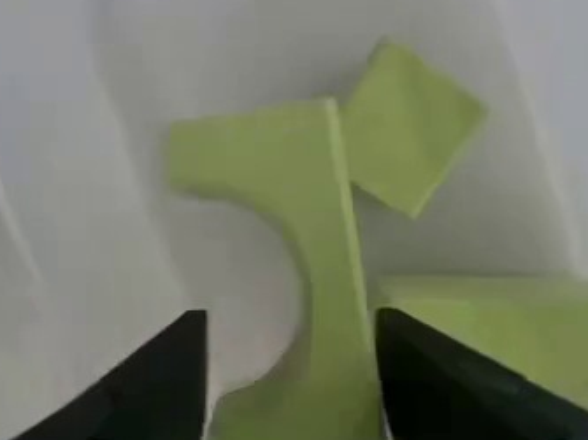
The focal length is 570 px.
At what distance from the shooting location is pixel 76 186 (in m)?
0.168

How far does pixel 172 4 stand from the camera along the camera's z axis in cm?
16.3

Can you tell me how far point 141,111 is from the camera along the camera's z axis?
0.544 ft

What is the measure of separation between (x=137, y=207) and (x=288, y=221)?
0.295ft

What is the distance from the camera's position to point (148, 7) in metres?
0.163

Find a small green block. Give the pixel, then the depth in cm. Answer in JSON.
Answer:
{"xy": [413, 106], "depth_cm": 13.5}

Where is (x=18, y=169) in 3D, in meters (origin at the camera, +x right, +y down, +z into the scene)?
(-0.083, -0.015, 0.168)

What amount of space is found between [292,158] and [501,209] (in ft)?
0.315

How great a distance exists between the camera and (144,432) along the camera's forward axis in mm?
61

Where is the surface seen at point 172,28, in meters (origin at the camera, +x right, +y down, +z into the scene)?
(-0.035, -0.054, 0.164)

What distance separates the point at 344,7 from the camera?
16.3 cm

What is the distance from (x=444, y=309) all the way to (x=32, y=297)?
0.122 meters

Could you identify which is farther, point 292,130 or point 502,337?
point 502,337

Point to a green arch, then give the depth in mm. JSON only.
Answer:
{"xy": [306, 263], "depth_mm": 91}

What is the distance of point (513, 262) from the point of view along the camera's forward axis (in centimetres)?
16.9

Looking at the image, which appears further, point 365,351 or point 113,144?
point 113,144

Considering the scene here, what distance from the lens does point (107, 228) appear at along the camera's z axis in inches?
6.65

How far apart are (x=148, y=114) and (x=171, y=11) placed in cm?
3.0

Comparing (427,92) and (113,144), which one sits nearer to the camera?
(427,92)

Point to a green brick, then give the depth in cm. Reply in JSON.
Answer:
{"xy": [518, 344], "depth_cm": 13.9}
